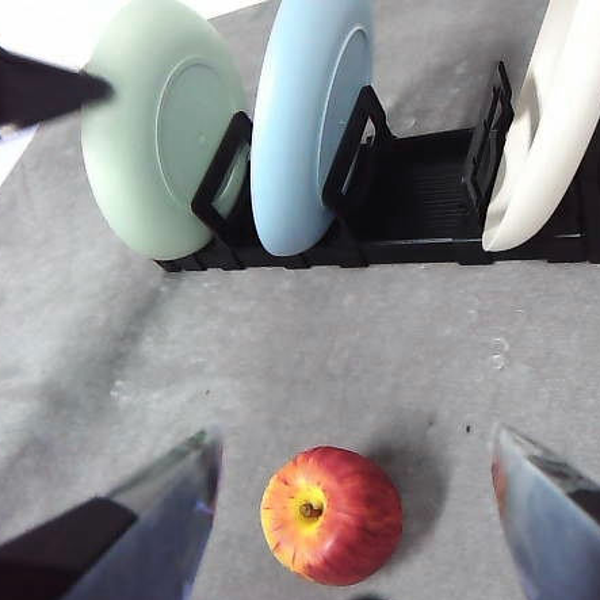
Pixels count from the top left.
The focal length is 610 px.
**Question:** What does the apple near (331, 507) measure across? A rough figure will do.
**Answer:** It's about 3 inches across.

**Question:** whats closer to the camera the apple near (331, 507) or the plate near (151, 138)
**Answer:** I'd say the apple.

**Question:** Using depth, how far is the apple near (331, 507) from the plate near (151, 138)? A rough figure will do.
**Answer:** It's about 11 inches.

